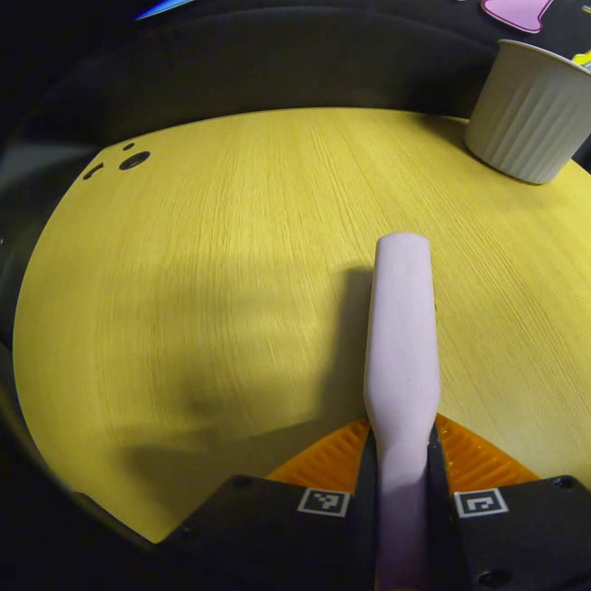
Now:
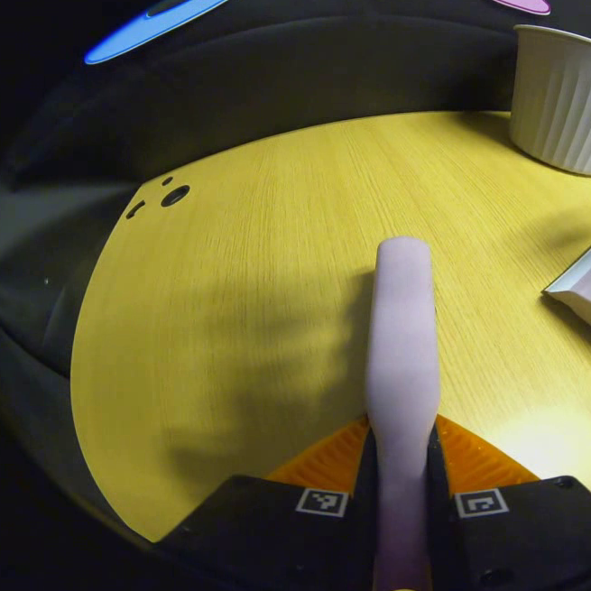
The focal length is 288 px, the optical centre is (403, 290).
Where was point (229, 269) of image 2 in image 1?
[187, 237]
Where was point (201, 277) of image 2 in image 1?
[157, 244]
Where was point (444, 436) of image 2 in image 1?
on the gripper
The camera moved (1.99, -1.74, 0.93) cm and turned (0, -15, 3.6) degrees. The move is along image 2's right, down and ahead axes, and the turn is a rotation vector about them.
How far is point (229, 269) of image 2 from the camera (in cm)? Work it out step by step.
In image 1: (187, 237)
Lens distortion: too large to triangulate
Depth ≈ 19.3 cm
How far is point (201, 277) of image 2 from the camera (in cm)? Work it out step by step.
In image 1: (157, 244)
Lens distortion: too large to triangulate
Depth ≈ 18.9 cm
